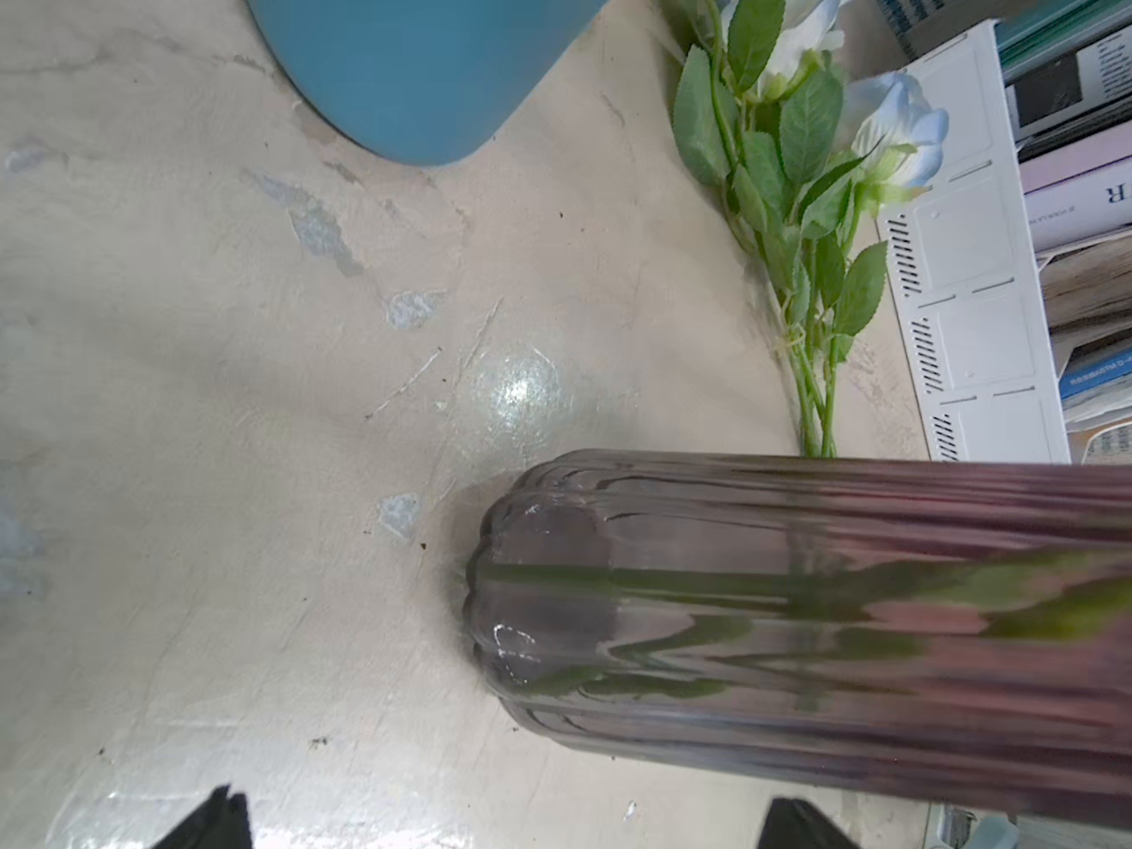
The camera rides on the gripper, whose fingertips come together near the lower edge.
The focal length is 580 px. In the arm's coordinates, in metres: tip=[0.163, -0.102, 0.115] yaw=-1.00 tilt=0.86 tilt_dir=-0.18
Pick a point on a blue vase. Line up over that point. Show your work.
Blue vase: pixel (428, 70)
Where the gripper would land: (303, 712)
Error right in the picture ≈ 0.013 m
Error up in the picture ≈ 0.171 m
Picture right, in the arm's axes = (cos(yaw), sin(yaw)) = (cos(-1.00), sin(-1.00)) = (0.540, -0.841)
Picture up, in the arm's axes = (-sin(yaw), cos(yaw)) = (0.841, 0.540)
Move = error right × picture right + error up × picture up = 0.013 × (0.540, -0.841) + 0.171 × (0.841, 0.540) = (0.151, 0.081) m
Target = tip + move = (0.163, -0.102) + (0.151, 0.081) = (0.314, -0.021) m
Length of the move = √(0.151² + 0.081²) = 0.171 m
Lined up already (within 0.02 m)? 0.171 ≥ 0.02, so no
